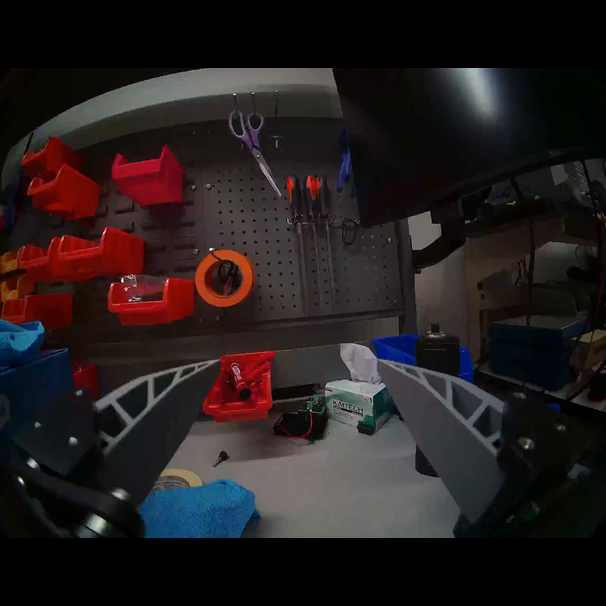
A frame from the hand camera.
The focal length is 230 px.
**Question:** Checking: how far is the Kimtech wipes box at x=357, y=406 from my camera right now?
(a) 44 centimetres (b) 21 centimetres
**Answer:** (a) 44 centimetres

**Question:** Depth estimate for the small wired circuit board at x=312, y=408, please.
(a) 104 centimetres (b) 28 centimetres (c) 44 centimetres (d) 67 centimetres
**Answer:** (c) 44 centimetres

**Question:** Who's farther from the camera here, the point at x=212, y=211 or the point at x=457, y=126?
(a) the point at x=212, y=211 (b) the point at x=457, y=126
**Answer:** (a) the point at x=212, y=211

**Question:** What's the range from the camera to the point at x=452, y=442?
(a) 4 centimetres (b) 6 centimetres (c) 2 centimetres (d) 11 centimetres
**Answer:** (b) 6 centimetres

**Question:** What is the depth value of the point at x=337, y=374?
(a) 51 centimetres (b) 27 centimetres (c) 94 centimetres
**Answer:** (a) 51 centimetres

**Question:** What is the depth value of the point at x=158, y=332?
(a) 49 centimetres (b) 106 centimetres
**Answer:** (a) 49 centimetres

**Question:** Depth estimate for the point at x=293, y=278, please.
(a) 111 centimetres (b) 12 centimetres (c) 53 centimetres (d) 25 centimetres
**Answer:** (c) 53 centimetres

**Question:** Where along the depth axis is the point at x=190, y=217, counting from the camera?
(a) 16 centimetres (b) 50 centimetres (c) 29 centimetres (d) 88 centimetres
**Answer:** (b) 50 centimetres

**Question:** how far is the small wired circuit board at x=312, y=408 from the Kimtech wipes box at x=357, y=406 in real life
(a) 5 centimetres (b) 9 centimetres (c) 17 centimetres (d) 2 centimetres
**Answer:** (b) 9 centimetres

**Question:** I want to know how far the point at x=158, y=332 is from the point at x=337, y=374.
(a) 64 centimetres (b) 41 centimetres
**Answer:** (b) 41 centimetres

